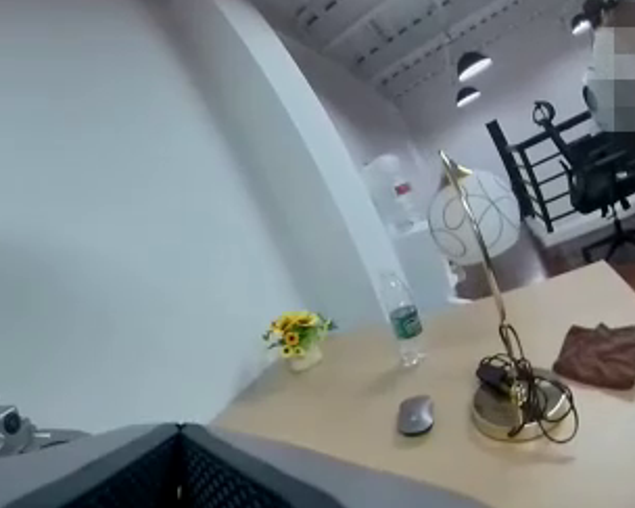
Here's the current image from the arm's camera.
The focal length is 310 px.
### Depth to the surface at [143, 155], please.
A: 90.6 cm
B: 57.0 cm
A

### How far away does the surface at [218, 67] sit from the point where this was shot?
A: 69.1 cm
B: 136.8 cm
B

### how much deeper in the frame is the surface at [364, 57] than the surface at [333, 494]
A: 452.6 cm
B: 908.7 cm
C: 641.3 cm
A

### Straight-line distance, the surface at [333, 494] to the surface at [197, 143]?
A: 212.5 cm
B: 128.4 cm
B

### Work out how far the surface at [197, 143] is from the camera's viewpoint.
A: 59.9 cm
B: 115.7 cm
B

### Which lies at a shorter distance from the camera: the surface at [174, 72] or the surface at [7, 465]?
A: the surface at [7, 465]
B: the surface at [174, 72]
A

